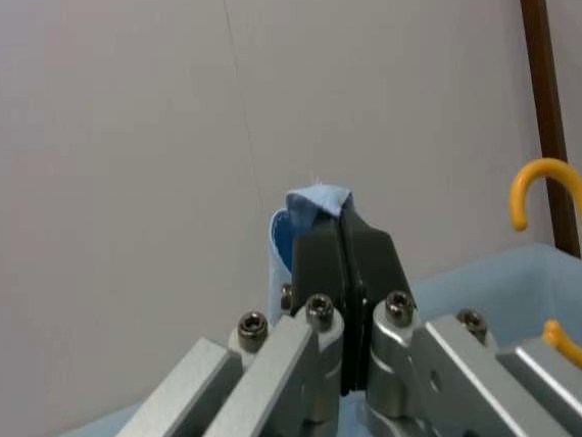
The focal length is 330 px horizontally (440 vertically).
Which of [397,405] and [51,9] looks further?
[51,9]

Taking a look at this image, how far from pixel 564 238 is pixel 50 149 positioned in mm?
1115

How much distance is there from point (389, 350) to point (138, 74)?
680mm

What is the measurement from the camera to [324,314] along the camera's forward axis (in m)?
0.095

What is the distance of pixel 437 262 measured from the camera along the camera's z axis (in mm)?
759

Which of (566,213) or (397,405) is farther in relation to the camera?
(566,213)

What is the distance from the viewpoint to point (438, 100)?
765mm

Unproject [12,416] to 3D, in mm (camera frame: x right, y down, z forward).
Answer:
(-511, 273, 615)

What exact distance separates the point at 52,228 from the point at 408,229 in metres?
0.715

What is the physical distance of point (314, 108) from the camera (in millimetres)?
714

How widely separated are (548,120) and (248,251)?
75.7cm

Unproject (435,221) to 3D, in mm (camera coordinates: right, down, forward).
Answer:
(338, 5, 756)

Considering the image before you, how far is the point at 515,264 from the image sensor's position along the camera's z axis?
2.393ft

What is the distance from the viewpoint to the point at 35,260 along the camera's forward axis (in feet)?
1.956

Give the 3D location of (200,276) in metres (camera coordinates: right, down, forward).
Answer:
(-0.178, 0.086, 0.655)

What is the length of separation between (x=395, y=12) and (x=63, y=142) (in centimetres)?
71.6

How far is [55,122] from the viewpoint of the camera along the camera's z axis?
0.614 metres

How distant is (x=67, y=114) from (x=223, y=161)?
0.285 meters

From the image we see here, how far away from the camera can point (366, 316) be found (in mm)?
102

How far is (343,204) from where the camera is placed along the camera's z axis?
15.1cm
